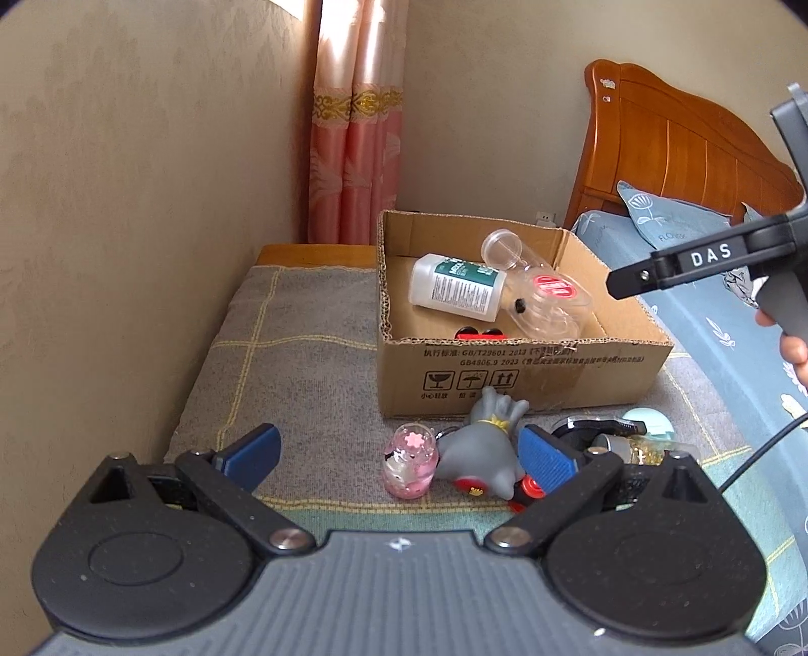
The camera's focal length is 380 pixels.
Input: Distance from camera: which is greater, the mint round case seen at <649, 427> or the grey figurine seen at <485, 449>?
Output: the mint round case
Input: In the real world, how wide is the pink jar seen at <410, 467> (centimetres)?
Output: 3.2 centimetres
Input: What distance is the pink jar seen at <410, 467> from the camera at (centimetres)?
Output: 20.8 centimetres
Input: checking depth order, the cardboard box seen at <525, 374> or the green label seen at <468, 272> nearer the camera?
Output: the cardboard box
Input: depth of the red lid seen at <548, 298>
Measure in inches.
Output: 12.8 inches
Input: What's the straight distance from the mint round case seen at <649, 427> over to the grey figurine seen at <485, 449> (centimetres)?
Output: 16.3 centimetres
